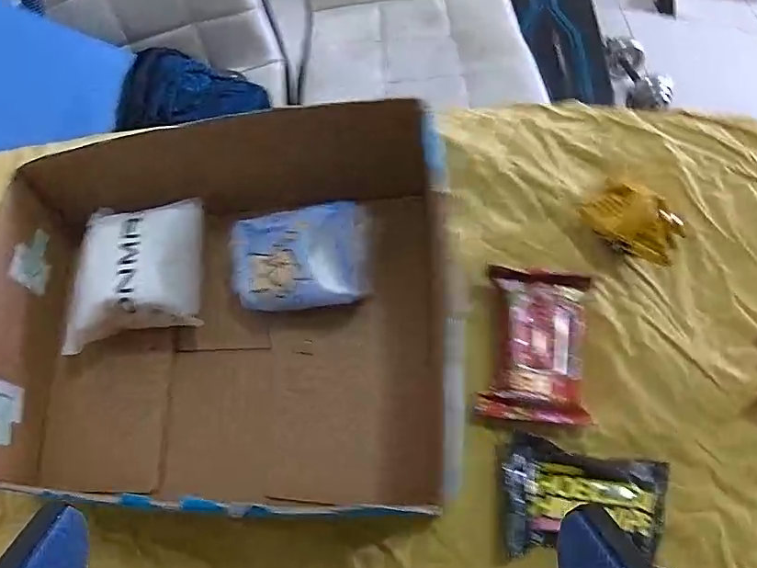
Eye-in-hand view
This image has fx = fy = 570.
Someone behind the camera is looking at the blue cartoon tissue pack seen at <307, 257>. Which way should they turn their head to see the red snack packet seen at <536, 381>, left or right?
right
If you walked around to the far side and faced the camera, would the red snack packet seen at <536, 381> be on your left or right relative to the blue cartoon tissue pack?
left
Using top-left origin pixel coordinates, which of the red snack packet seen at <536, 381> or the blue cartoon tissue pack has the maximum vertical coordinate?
the red snack packet
